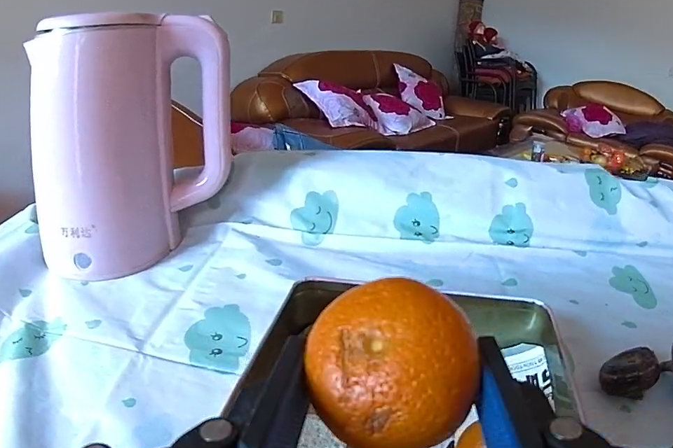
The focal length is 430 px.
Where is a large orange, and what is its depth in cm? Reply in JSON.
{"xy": [393, 368], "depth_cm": 9.3}
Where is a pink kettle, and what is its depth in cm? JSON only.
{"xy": [101, 144], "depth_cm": 27.3}
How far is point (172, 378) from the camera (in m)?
0.217
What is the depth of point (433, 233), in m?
0.407
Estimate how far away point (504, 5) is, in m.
3.901
